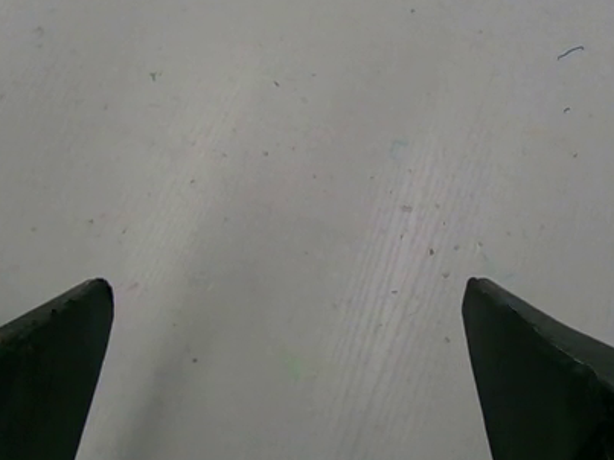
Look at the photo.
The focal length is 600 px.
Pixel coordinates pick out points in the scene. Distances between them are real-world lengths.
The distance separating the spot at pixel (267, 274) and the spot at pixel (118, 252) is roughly 0.078 meters.
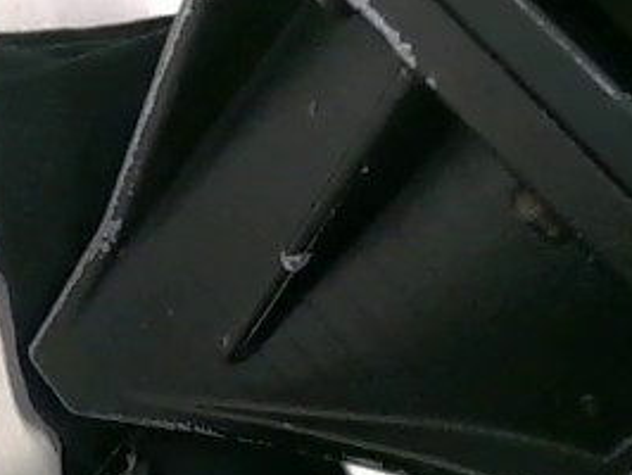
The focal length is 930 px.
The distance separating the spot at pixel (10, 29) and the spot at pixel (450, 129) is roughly 0.085 meters.
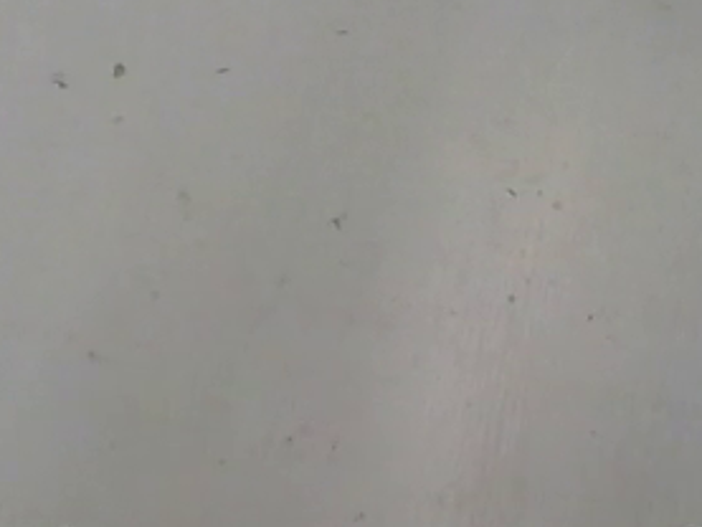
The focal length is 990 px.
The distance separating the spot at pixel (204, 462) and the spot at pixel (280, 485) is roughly 0.032 meters.
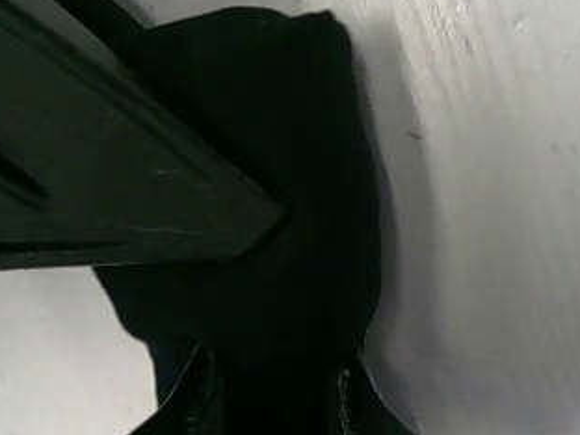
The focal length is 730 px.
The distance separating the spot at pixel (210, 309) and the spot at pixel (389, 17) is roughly 0.064 meters.
